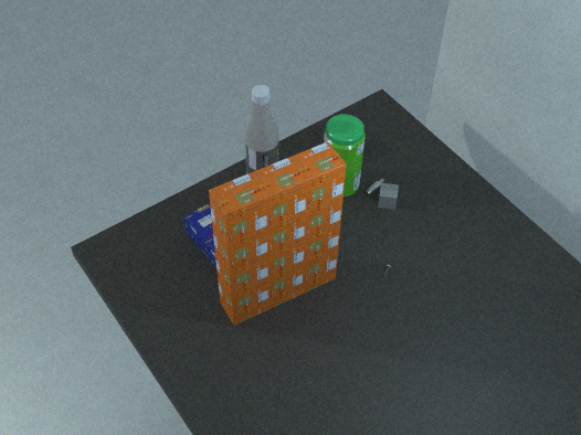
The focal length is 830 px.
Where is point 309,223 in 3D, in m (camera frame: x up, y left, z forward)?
(-0.009, -0.029, 1.250)

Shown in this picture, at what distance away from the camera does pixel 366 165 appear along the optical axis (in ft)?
5.178

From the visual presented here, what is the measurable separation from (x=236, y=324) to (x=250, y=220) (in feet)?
0.844

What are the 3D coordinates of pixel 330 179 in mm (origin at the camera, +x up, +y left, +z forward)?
(55, -58, 1194)

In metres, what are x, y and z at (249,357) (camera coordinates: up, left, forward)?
(-0.223, 0.066, 1.320)

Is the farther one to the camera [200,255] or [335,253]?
[200,255]

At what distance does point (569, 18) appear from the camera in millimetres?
1427

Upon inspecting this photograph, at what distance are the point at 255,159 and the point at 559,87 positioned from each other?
1.889 ft

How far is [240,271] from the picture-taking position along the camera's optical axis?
4.089 ft

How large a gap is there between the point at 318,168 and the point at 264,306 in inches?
11.54

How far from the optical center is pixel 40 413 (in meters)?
2.024

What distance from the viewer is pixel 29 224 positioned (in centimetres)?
238.7

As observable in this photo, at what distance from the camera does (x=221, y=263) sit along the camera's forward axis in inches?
49.62

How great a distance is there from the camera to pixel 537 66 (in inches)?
60.87

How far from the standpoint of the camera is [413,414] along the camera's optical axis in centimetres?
126.2

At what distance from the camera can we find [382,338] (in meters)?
1.344

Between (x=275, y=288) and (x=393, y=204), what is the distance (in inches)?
11.86

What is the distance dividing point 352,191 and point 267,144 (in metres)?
0.195

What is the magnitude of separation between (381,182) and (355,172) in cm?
8.3
